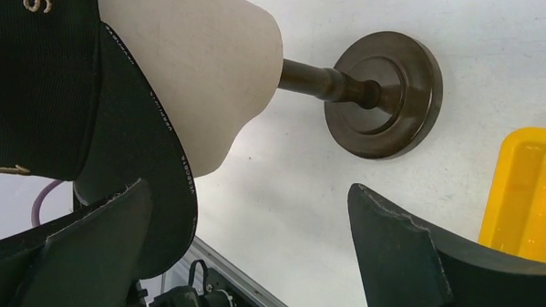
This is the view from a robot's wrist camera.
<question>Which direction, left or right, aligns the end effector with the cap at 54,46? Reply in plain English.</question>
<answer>To grasp the cap at 54,46, the jaws have to slide left.</answer>
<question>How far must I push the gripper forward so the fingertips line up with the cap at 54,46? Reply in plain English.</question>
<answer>Depth-wise, along the approach, the cap at 54,46 lies in front of the fingers by 0.060 m.</answer>
